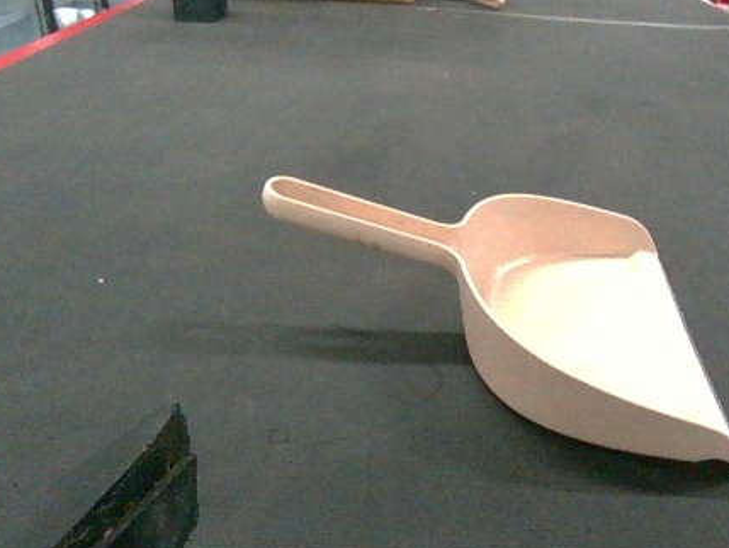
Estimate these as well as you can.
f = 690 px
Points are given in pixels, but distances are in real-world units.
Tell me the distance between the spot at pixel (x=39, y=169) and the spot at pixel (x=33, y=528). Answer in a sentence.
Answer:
That's roughly 71.2 centimetres.
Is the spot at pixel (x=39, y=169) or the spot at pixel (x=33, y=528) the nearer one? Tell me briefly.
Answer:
The spot at pixel (x=33, y=528), I think.
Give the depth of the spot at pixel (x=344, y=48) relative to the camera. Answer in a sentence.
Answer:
That's 119.8 centimetres.
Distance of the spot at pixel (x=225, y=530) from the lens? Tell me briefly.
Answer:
32.8 centimetres or so.
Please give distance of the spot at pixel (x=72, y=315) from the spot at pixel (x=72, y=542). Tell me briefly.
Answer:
roughly 43.7 centimetres
